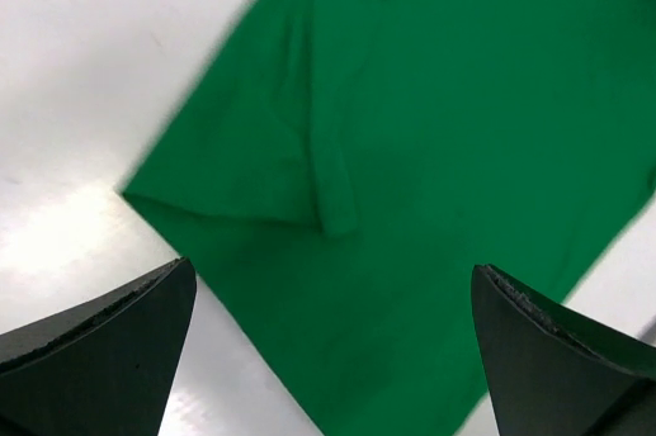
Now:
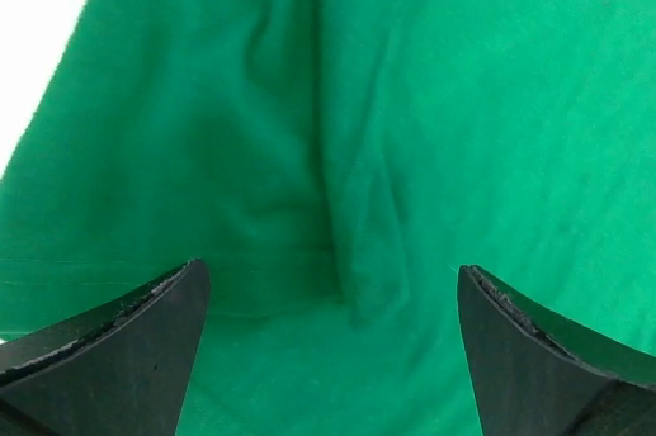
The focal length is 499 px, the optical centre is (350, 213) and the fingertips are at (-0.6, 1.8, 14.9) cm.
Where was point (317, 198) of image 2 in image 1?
[305, 163]
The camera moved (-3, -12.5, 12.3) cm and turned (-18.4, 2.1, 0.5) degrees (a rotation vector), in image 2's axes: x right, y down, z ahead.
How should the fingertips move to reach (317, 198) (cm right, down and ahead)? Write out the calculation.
Match in image 1: (305, 163)
Lens distortion: small
With the camera's turn undone = (305, 163) rotated by (18.4, -2.1, -0.5) degrees = (280, -11)
Shift in y = -11 - 198 = -209 px
Pixels from centre = -11 - 213 = -224 px
Depth = (focal length * move down - pixels from centre * move ahead) / shift = (499 * (-12.5) - (-224) * 12.3) / (-209) = (-6237.5 - (-2755.2)) / (-209) = -3482.3 / (-209) = 16.7 cm
Right of the camera = (x - centre x) * depth / focal length = (317 - 350) * 16.7 / 499 = -1.1 cm
Down from the camera = (y - centre y) * depth / focal length = (198 - 213) * 16.7 / 499 = -0.5 cm
Offset = (right, down, depth) - fingertips = (-1.1, -0.5, 16.7) - (-0.6, 1.8, 14.9) = (-0.5, -2.3, 1.8) cm
Would closing now pinch that exact spot? no
